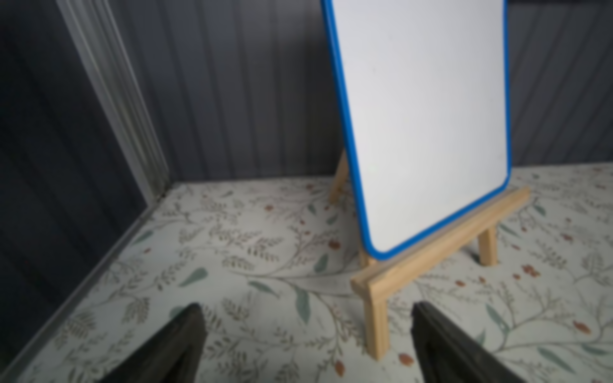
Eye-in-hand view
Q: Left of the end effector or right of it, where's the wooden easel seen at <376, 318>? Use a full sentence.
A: With respect to the fingers, the wooden easel seen at <376, 318> is located on the right.
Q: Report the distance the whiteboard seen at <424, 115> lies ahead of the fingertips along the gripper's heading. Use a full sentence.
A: In the gripper's forward direction, the gap from the tips to the whiteboard seen at <424, 115> measures 12.3 cm.
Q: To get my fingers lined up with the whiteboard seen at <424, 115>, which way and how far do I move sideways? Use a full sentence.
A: The horizontal offset in the image from the tool tip to the whiteboard seen at <424, 115> is 9.9 cm right.
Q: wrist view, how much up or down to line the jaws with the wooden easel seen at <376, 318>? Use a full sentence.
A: In the wrist camera image, the vertical offset of the wooden easel seen at <376, 318> from the gripper's pointing line is 7.4 cm down.
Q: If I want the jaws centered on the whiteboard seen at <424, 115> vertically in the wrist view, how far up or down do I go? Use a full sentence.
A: In the gripper's frame, the whiteboard seen at <424, 115> sits relative to its pointing line, up or down, at 6.0 cm up.
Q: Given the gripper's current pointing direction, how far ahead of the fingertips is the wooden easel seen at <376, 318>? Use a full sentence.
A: The forward offset of the wooden easel seen at <376, 318> from the gripper's fingertips along the tool axis is 4.7 cm.
